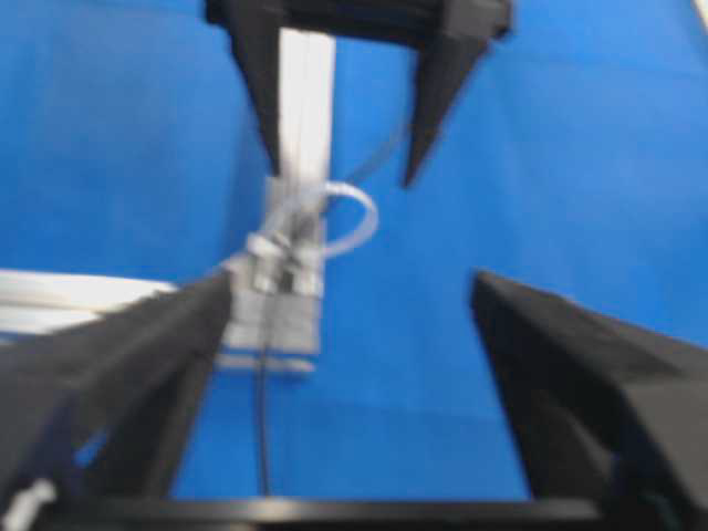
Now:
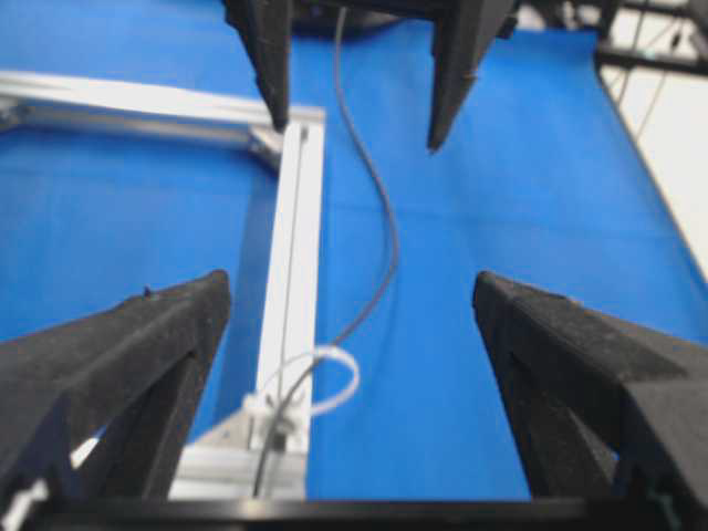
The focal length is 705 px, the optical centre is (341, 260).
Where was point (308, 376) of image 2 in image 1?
[320, 217]
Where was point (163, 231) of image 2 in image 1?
[163, 56]
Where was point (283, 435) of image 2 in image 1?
[293, 274]
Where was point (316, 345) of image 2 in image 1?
[331, 180]
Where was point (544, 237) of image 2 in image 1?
[584, 74]
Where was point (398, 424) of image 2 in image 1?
[416, 268]
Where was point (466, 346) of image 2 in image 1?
[492, 190]
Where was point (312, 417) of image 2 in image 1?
[326, 258]
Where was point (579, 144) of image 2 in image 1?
out of view
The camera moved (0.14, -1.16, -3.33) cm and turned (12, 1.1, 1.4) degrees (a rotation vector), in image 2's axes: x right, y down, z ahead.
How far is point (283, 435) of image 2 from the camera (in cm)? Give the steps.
Same point in image 1: (293, 274)
Lens distortion: small
Corrected for the turn = (293, 274) rotated by (-12, -1.1, -1.4) degrees = (280, 426)
Disparity in y = 426 - 435 = -9 px, too small to triangulate
Estimated depth: about 36.2 cm
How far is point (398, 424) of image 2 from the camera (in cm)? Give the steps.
Same point in image 1: (416, 268)
Lens distortion: small
Corrected for the turn = (416, 268) rotated by (-12, -1.1, -1.4) degrees = (406, 416)
Disparity in x = 406 - 398 = 8 px, too small to triangulate
Estimated depth: about 41.3 cm
